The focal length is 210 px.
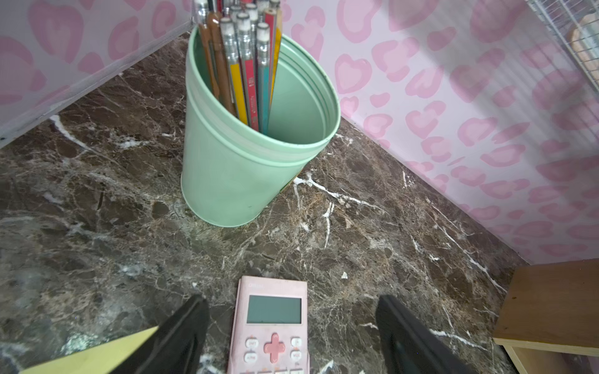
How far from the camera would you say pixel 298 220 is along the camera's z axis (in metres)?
0.29

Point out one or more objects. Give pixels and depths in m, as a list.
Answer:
- pink calculator (274, 311): 0.213 m

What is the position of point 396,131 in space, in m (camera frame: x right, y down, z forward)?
(0.226, -0.111, 0.454)

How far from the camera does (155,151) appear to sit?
239 millimetres

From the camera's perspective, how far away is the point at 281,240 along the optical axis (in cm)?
26.5

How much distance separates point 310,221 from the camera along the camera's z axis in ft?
0.97

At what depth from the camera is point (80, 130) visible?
0.21 m

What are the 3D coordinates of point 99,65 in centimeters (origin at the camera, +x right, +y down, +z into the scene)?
(-25.9, -15.2, 28.0)

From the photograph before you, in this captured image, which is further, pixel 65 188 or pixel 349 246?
pixel 349 246

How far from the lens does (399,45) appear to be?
1.148ft

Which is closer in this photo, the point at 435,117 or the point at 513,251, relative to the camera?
the point at 435,117

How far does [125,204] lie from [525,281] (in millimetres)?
746

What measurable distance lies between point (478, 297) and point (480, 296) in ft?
0.04

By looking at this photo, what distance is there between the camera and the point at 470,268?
16.96 inches

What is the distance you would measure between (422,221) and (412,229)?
4.4 cm

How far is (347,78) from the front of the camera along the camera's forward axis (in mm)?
405

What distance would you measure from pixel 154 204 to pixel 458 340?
0.48 m

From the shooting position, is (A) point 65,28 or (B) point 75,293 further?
(A) point 65,28
